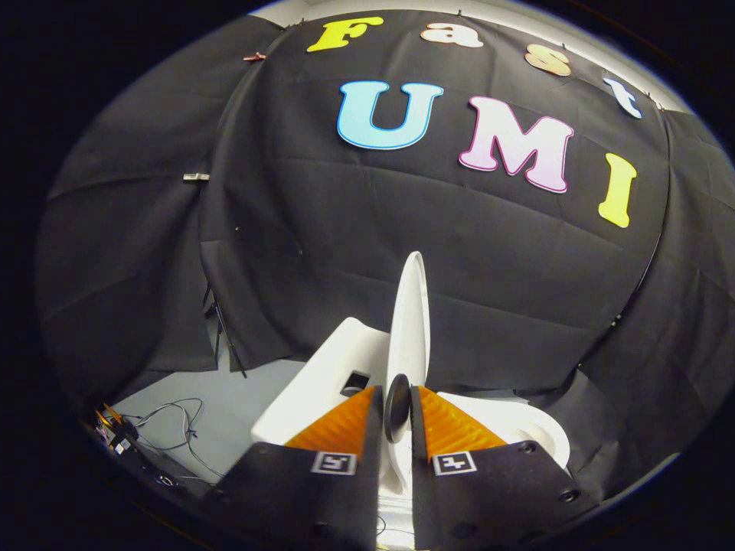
Which one is farther, camera-wise: the surface at <216, 212> or the white tank at <321, 375>? The surface at <216, 212>
Depth reading at the grey floor at <241, 398>? Roughly is fine. 1.17 m
Depth to the black cloth wall at <517, 291>, please. Roughly is fine. 0.77 m
What depth does the camera see the surface at <442, 306> at? Roughly is fine. 0.88 m
At what distance from the camera does the surface at <468, 265> appear? Roughly is fine. 0.79 m
the depth at the surface at <521, 395>? Roughly is fine. 1.04 m
